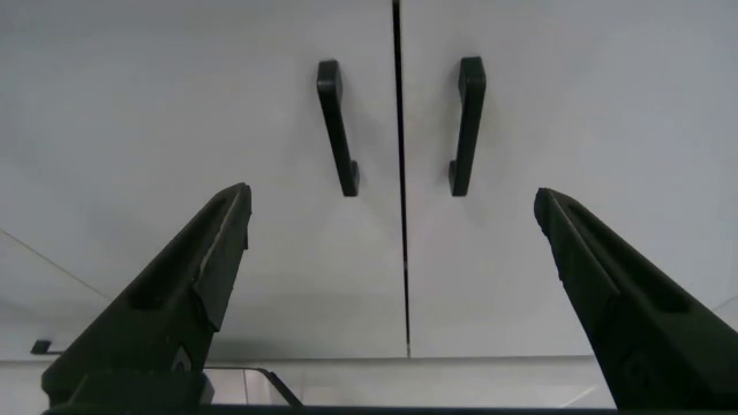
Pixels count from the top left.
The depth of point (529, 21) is eighteen centimetres.
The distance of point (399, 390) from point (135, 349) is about sixty-eight centimetres.
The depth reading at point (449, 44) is twenty centimetres.
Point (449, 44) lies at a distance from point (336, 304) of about thirty-six centimetres.
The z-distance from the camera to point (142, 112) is twenty-five centimetres.
